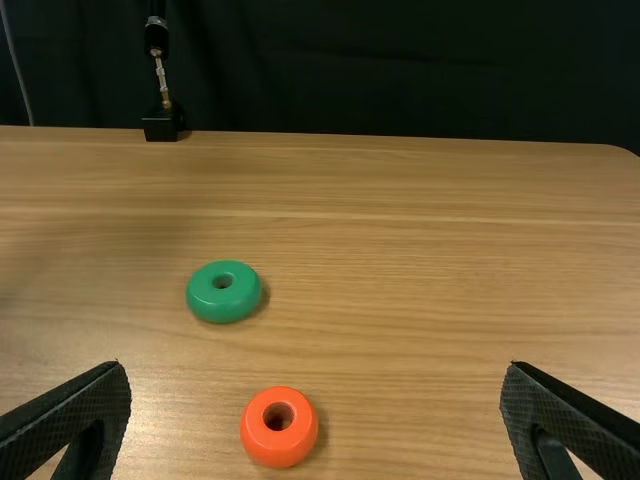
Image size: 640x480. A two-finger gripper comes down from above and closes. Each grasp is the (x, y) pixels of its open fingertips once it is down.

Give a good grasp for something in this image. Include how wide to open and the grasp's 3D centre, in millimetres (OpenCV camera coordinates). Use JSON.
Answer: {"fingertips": [[174, 307], [274, 288]], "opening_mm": 79, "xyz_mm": [-70, 45, 309]}

